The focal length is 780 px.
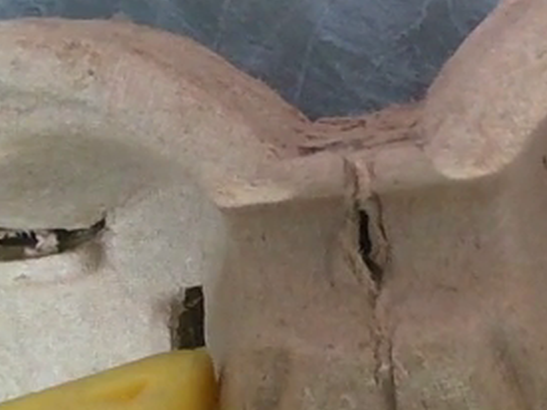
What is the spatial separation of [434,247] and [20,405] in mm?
44

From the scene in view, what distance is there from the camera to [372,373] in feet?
0.26

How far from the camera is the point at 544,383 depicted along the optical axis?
8.2 cm

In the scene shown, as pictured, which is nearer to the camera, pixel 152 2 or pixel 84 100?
pixel 84 100

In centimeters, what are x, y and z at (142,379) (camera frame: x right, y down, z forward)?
(-1.3, 1.8, 8.9)

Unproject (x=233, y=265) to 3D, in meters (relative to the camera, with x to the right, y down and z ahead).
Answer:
(-0.004, 0.006, 0.087)

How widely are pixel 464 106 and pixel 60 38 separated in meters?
0.04

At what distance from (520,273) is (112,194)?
0.200ft

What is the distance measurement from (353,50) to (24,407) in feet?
0.27

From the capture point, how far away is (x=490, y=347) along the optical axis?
0.08m

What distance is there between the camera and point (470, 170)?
3.01 inches

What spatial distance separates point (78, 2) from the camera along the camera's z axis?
0.15 metres

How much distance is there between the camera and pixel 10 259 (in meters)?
0.13

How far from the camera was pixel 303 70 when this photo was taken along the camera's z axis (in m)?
0.14

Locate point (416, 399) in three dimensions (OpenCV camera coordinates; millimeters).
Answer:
(15, 20, 81)

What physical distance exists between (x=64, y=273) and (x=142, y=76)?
2.23 inches

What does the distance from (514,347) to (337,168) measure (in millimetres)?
26

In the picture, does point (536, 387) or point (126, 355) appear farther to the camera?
point (126, 355)

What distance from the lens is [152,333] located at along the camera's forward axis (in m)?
0.13

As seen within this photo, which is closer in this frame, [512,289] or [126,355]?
[512,289]

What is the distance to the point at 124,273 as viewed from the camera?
0.424 feet
